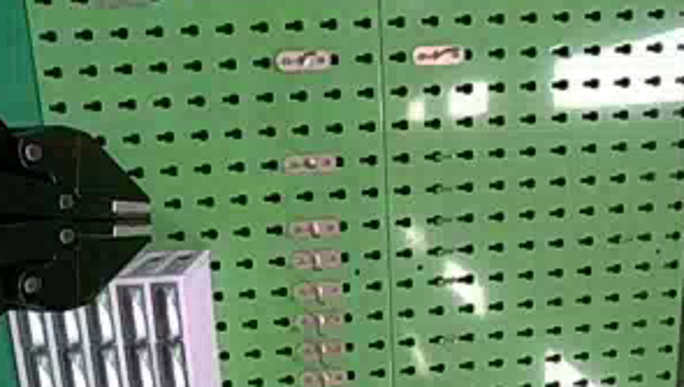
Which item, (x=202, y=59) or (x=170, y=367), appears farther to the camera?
(x=202, y=59)

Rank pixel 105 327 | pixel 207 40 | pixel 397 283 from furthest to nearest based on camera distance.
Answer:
pixel 397 283
pixel 207 40
pixel 105 327

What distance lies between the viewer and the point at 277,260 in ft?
2.60

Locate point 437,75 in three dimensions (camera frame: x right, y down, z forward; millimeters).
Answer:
(142, -176, 753)

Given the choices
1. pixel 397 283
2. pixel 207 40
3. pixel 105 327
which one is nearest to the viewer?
pixel 105 327

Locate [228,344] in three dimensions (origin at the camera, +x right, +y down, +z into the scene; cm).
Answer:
(-18.1, 24.0, 78.8)

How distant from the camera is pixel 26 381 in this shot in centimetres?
62.3

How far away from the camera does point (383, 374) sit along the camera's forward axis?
2.681 ft

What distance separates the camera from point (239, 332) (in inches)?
30.95

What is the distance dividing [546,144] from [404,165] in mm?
224

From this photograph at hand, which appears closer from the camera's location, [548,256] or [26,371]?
[26,371]

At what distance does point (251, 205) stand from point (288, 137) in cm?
11.6

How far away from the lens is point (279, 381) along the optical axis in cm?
80.3

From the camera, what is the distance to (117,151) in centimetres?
74.3

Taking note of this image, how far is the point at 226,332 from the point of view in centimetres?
78.4

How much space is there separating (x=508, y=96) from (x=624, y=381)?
52.9 centimetres

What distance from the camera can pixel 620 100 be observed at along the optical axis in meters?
0.77

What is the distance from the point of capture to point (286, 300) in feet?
2.57

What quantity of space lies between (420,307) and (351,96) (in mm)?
349

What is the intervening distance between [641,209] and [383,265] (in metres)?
0.43

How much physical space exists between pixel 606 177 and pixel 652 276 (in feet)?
0.63

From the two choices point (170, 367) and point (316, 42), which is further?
point (316, 42)

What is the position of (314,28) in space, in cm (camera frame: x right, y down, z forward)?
(-4.0, -23.8, 73.7)
